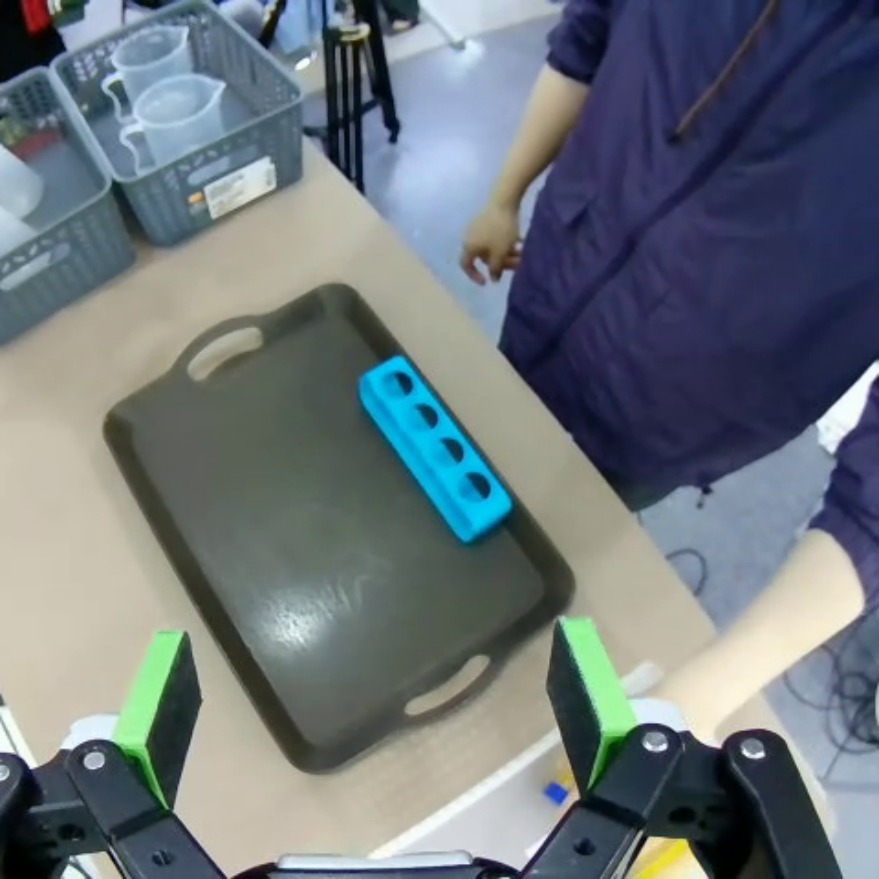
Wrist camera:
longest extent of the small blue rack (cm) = 17.3
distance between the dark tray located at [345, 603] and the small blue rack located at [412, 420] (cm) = 17.0
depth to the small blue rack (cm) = 58.0
